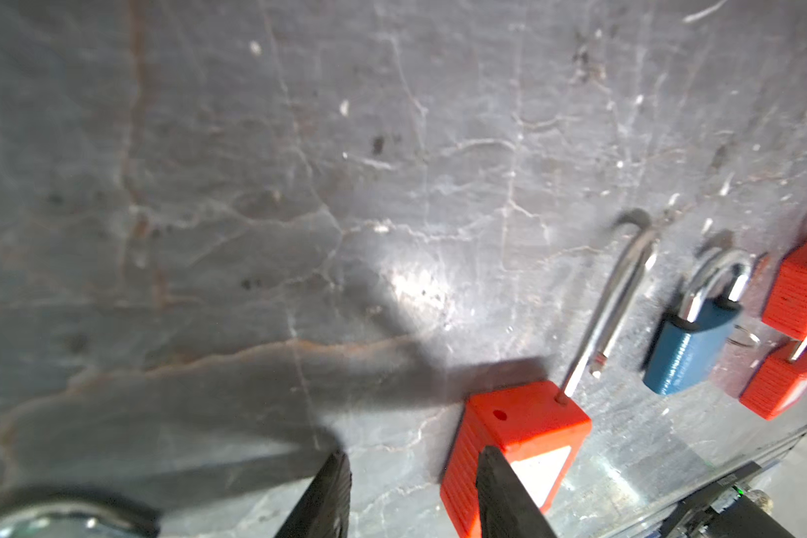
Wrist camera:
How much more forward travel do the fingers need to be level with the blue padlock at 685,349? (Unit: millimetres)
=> 47 mm
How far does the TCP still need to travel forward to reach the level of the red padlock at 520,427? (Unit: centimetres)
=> 1.1 cm
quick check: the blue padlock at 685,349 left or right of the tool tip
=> Right
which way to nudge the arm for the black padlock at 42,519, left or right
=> Left
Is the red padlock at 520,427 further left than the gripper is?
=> No
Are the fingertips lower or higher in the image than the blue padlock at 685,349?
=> Lower
